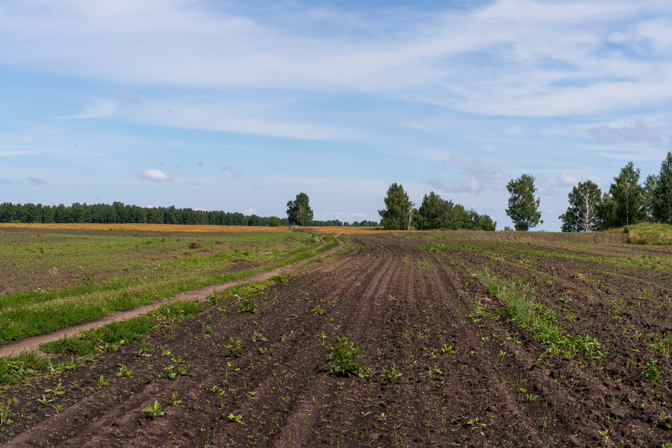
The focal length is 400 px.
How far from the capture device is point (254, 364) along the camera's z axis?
8367 millimetres

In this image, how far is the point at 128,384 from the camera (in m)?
7.21

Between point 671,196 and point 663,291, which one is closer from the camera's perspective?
point 663,291

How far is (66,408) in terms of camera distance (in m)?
6.25

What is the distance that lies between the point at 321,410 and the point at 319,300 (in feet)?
27.4

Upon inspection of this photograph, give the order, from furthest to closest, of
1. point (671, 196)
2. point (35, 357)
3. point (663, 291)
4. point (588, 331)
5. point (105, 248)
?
point (671, 196), point (105, 248), point (663, 291), point (588, 331), point (35, 357)

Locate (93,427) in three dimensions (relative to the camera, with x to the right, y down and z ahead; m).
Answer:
(-3.38, 2.84, 5.63)

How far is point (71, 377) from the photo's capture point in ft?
24.7

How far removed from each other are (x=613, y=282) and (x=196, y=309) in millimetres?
18515

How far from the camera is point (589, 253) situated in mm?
35688

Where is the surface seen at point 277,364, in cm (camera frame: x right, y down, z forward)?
(-122, 292, 841)

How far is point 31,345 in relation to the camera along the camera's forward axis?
9328 millimetres

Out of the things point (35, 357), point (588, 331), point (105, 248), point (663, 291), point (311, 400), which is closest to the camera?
point (311, 400)

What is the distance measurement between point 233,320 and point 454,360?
6.52 m

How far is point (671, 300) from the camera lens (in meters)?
14.8

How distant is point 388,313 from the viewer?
12.9 metres

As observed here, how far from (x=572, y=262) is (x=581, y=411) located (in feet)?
82.1

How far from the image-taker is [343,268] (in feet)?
82.2

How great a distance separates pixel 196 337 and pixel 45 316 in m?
4.66

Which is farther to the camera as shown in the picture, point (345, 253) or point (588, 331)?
point (345, 253)

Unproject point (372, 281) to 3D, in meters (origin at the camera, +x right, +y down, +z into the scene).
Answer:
(1.80, 2.80, 19.78)

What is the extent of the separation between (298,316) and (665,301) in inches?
525

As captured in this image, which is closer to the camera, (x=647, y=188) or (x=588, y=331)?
(x=588, y=331)
